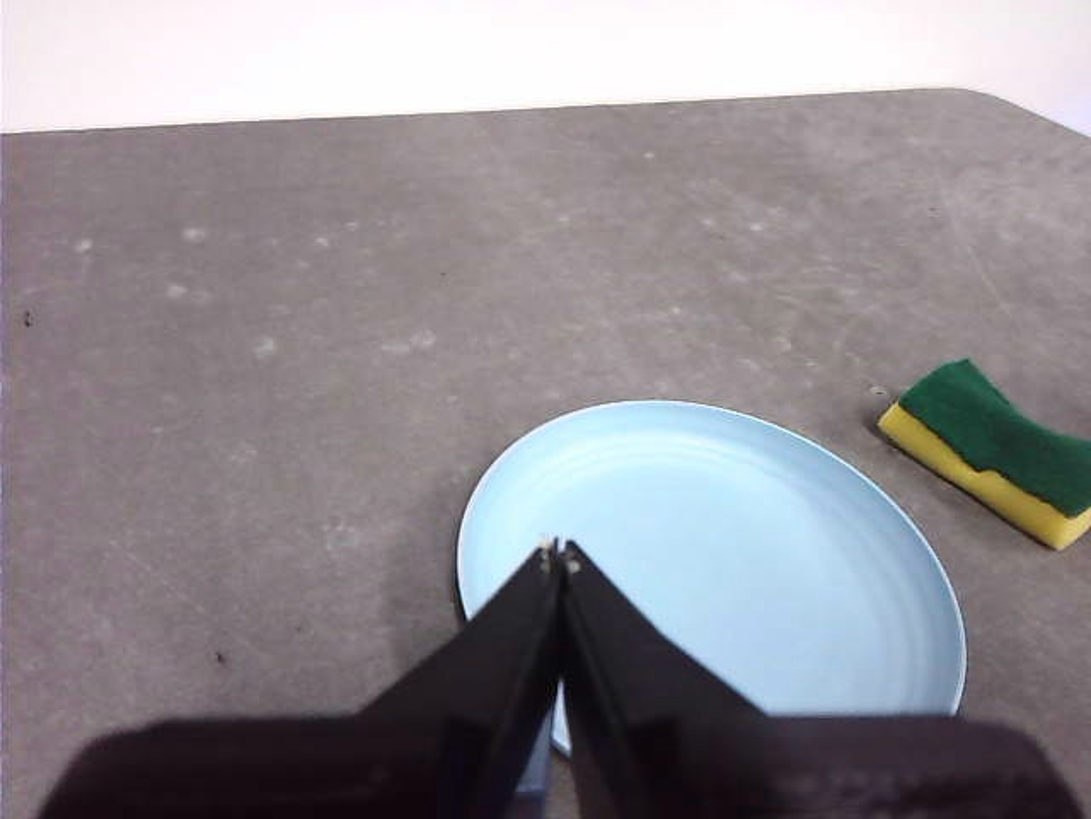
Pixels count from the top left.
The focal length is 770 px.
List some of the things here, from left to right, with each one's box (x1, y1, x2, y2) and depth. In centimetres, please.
1. light blue plate: [457, 401, 965, 715], 34.2 cm
2. green and yellow sponge: [878, 360, 1091, 549], 39.4 cm

